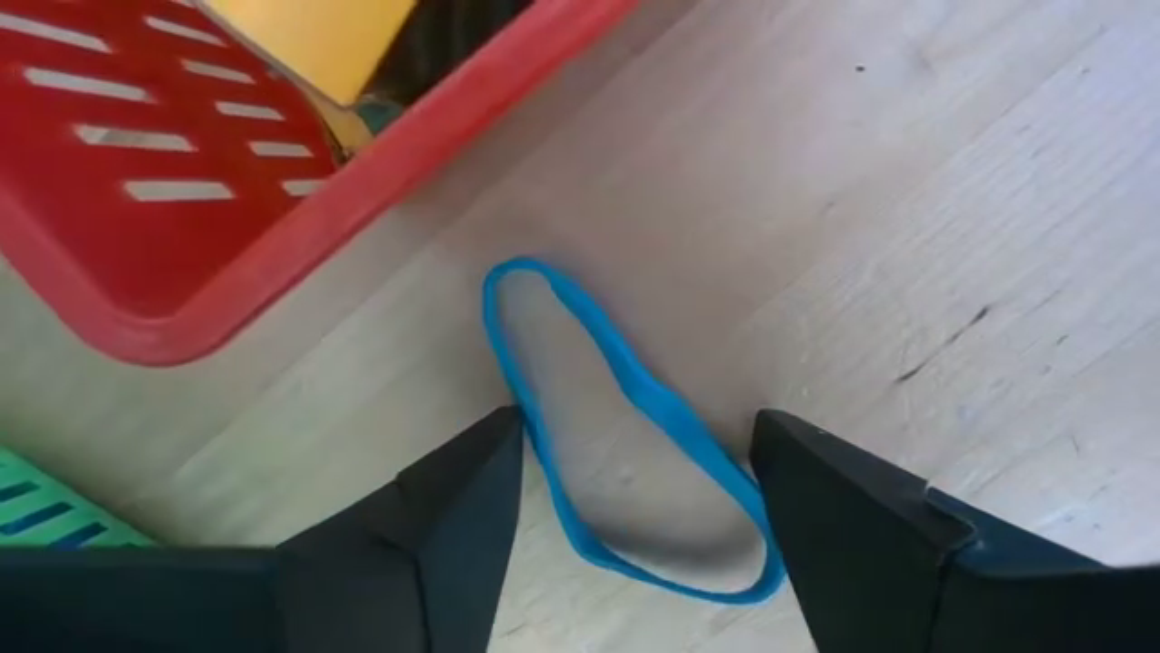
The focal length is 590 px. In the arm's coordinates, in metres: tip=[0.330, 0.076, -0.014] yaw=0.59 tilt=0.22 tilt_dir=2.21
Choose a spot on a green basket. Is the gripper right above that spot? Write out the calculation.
Green basket: pixel (49, 517)
Where the gripper would land: (639, 434)
Error right in the picture ≈ -0.103 m
Error up in the picture ≈ -0.013 m
Picture right, in the arm's axes = (cos(yaw), sin(yaw)) = (cos(0.59), sin(0.59)) = (0.831, 0.556)
Picture up, in the arm's axes = (-sin(yaw), cos(yaw)) = (-0.556, 0.831)
Move = error right * picture right + error up * picture up = -0.103 * (0.831, 0.556) + (-0.013) * (-0.556, 0.831) = (-0.078, -0.068) m
New position = tip + move = (0.330, 0.076) + (-0.078, -0.068) = (0.252, 0.008) m
Length of the move = sqrt((-0.078)^2 + (-0.068)^2) = 0.103 m
Lined up (within 0.02 m)? 0.103 >= 0.02, so no
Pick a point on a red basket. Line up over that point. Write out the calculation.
Red basket: pixel (147, 271)
Where the gripper would land: (639, 434)
Error right in the picture ≈ -0.047 m
Error up in the picture ≈ 0.032 m
Picture right, in the arm's axes = (cos(yaw), sin(yaw)) = (cos(0.59), sin(0.59)) = (0.831, 0.556)
Picture up, in the arm's axes = (-sin(yaw), cos(yaw)) = (-0.556, 0.831)
Move = error right * picture right + error up * picture up = -0.047 * (0.831, 0.556) + 0.032 * (-0.556, 0.831) = (-0.057, 0.000) m
New position = tip + move = (0.330, 0.076) + (-0.057, 0.000) = (0.273, 0.076) m
Length of the move = sqrt((-0.057)^2 + 0.000^2) = 0.057 m
Lined up already (within 0.02 m)? 0.057 >= 0.02, so no
